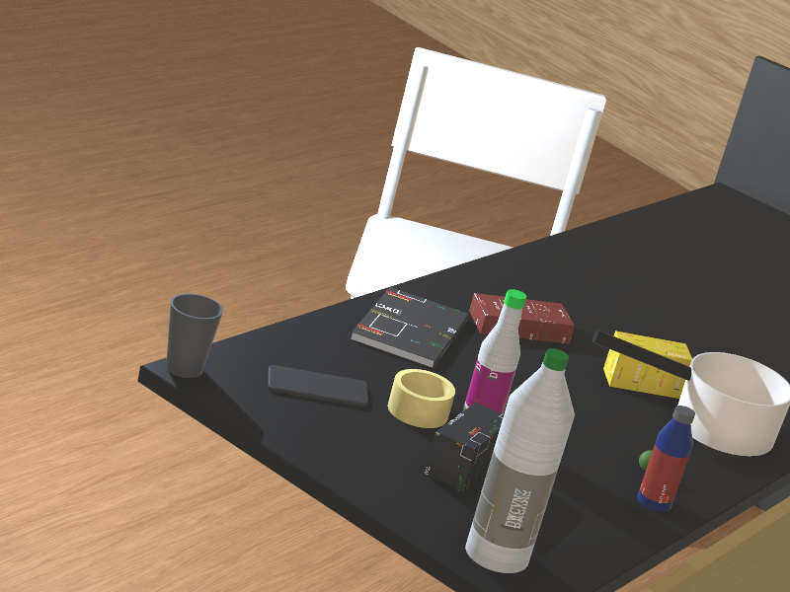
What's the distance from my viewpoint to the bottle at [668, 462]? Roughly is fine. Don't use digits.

two hundred sixty centimetres

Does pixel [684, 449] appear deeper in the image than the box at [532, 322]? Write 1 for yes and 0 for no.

0

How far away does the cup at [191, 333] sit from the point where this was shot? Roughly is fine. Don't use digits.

two hundred sixty-three centimetres

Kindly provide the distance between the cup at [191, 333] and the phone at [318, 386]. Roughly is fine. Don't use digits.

twenty-two centimetres

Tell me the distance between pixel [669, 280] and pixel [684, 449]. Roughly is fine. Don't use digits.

eighty-nine centimetres

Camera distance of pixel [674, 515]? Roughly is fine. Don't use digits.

two hundred sixty-three centimetres

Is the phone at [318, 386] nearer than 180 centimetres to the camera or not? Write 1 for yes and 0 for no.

0

